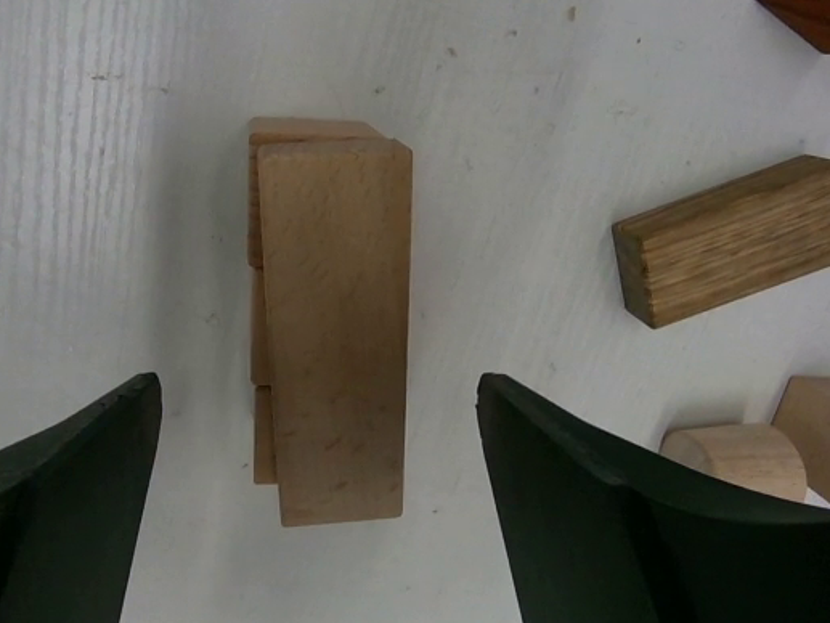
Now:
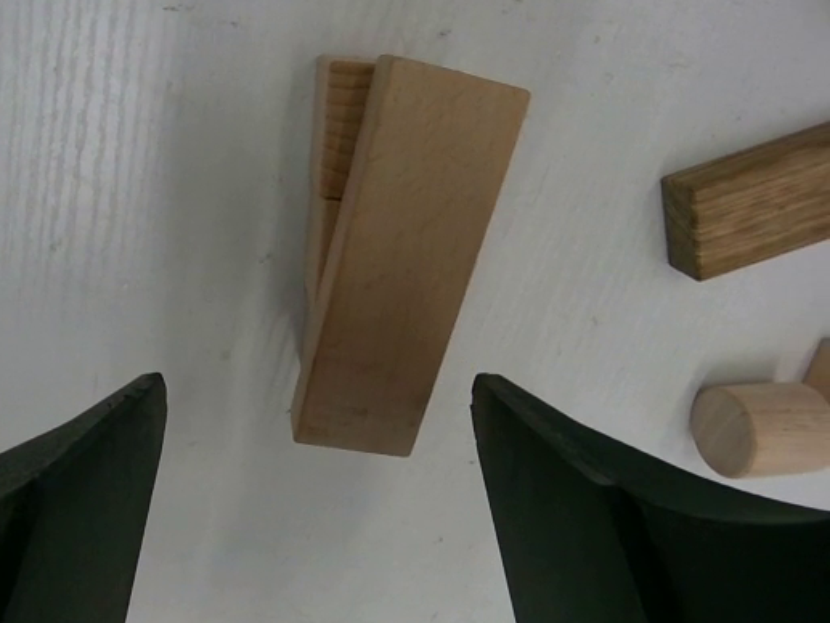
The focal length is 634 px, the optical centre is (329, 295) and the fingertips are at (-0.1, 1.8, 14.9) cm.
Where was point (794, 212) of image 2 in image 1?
[747, 257]
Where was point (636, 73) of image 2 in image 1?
[579, 122]
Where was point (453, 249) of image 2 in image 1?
[381, 320]
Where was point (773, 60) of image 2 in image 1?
[719, 104]
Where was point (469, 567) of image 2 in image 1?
[440, 613]
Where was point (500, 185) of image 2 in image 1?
[408, 249]
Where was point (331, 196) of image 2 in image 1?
[259, 265]
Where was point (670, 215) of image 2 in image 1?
[622, 263]
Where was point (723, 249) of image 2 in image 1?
[676, 296]
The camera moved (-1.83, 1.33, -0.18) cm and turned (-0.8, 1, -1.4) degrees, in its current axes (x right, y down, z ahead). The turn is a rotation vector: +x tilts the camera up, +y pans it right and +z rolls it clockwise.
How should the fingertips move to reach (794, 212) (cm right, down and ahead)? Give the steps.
In image 1: (747, 257)
Lens distortion: small
Corrected for the turn = (747, 257) rotated by (0.8, -1, 1.4) degrees = (733, 259)
Shift in x = 733 − 794 = -61 px
Pixels from centre = 733 − 329 = 404 px
Depth = (focal length × move right − pixels from centre × move ahead) / shift = (634 × (-1.83) − 404 × (-0.18)) / (-61) = (-1160.22 − (-72.72)) / (-61) = -1087.5 / (-61) = 17.8 cm
Right of the camera ≈ 13.2 cm
Down from the camera ≈ -2.4 cm
Offset = (right, down, depth) − fingertips = (13.2, -2.4, 17.8) − (-0.1, 1.8, 14.9) = (13.3, -4.2, 2.9) cm
Would the fingertips close on that exact spot? no
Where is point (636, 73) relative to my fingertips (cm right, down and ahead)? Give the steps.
In image 1: (579, 122)
Lens distortion: small
Corrected for the turn = (579, 122) rotated by (0.8, -1, 1.4) degrees = (571, 120)
Shift in x = 571 − 636 = -65 px
Pixels from centre = 571 − 329 = 242 px
Depth = (focal length × move right − pixels from centre × move ahead) / shift = (634 × (-1.83) − 242 × (-0.18)) / (-65) = (-1160.22 − (-43.56)) / (-65) = -1116.66 / (-65) = 17.2 cm
Right of the camera = (x − centre x) × depth / focal length = (636 − 329) × 17.2 / 634 = 8.3 cm
Down from the camera = (y − centre y) × depth / focal length = (73 − 295) × 17.2 / 634 = -6.0 cm
Offset = (right, down, depth) − fingertips = (8.3, -6.0, 17.2) − (-0.1, 1.8, 14.9) = (8.4, -7.8, 2.3) cm
Would the fingertips close on that exact spot? no
